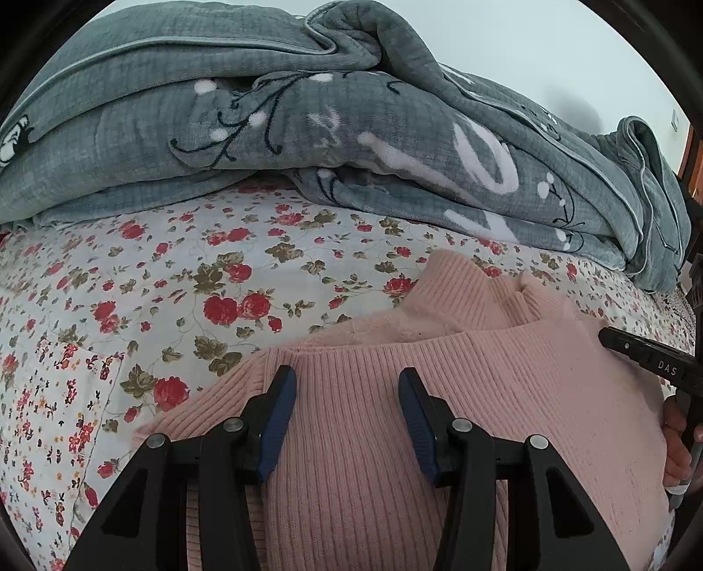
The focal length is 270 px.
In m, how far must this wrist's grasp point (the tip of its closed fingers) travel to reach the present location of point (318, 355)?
0.02

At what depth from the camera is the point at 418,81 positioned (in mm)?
196

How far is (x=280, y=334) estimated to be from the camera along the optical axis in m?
0.15

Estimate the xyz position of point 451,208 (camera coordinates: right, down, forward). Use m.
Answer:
(0.102, -0.095, 0.239)

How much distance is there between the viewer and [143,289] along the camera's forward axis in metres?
0.15

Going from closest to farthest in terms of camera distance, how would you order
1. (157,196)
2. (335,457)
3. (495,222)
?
(335,457) → (157,196) → (495,222)

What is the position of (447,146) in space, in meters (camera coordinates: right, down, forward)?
(0.087, -0.138, 0.194)

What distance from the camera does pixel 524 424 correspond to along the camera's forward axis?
4.10 inches

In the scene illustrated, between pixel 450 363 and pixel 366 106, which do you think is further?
pixel 366 106

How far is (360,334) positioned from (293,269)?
0.07 metres

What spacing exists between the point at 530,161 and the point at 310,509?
34.9cm

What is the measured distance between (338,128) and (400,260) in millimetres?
118

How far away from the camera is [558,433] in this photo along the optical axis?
98 mm

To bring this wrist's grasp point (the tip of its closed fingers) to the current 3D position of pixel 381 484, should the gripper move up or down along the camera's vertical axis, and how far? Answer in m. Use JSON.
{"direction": "down", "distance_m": 0.038}

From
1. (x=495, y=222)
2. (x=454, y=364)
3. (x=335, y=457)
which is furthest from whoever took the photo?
(x=495, y=222)

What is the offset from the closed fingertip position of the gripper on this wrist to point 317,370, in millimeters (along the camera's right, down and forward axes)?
(-15, -3, -1)

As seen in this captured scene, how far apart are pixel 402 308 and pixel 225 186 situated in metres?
0.22

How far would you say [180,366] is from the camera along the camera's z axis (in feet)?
0.39

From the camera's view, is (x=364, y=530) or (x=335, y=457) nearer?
(x=364, y=530)

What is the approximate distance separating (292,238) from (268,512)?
0.608 ft

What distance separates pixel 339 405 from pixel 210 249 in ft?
0.50

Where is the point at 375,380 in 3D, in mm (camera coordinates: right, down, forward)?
(14, 36, 127)

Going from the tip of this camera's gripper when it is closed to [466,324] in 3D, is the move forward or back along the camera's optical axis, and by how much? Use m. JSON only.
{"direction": "forward", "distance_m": 0.022}

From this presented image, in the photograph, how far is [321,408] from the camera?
11.6 cm

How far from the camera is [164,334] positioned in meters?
0.13

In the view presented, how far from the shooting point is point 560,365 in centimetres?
13.8

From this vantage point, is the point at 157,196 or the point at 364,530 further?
the point at 157,196
